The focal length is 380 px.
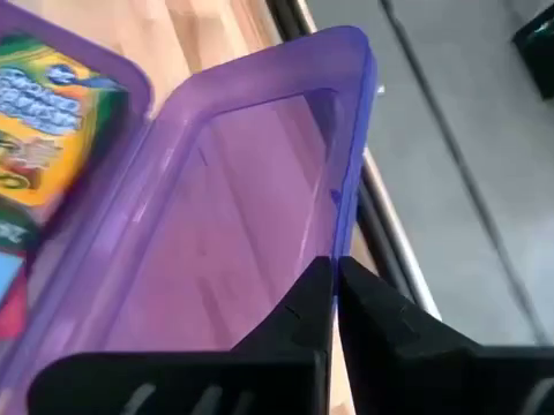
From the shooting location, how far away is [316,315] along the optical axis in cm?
6.9

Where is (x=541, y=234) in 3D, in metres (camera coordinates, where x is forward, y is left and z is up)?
(1.801, -1.347, -0.139)

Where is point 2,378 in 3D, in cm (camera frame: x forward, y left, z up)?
(18.8, 13.2, -8.3)

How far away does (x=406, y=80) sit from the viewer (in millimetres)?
1748

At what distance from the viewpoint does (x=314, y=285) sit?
8.3cm

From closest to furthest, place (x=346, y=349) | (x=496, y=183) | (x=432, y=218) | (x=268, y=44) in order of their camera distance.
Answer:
(x=346, y=349) < (x=268, y=44) < (x=432, y=218) < (x=496, y=183)

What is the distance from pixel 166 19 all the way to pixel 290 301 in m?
0.29

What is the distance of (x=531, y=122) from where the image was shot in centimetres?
205.4

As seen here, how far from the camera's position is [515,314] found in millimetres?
1572

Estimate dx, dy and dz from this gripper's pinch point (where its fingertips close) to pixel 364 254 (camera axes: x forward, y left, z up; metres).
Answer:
(0.186, -0.052, -0.019)

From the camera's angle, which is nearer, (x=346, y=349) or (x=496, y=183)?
(x=346, y=349)

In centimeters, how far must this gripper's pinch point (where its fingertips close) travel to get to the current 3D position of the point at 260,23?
28.9

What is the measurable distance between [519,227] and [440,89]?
0.79m

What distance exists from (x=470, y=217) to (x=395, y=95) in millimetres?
662

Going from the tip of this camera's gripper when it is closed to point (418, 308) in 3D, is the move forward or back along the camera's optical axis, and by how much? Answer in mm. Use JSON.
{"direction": "back", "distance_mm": 37}

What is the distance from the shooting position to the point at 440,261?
152.1cm

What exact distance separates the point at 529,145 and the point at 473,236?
779 millimetres

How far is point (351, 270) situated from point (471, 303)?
1667 millimetres

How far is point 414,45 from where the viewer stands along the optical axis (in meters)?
1.84

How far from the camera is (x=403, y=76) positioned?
174.4 cm

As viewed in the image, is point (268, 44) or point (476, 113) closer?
point (268, 44)

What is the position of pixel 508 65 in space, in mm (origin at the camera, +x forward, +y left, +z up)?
(2131, -1385, 853)

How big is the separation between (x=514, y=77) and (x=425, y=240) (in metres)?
1.34

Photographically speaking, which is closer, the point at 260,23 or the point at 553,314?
the point at 260,23

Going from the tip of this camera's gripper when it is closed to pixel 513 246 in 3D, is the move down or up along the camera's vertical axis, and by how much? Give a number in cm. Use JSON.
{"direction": "down", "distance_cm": 16.6}

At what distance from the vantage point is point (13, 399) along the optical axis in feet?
0.62

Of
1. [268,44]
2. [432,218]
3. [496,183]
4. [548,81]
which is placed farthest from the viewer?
[548,81]
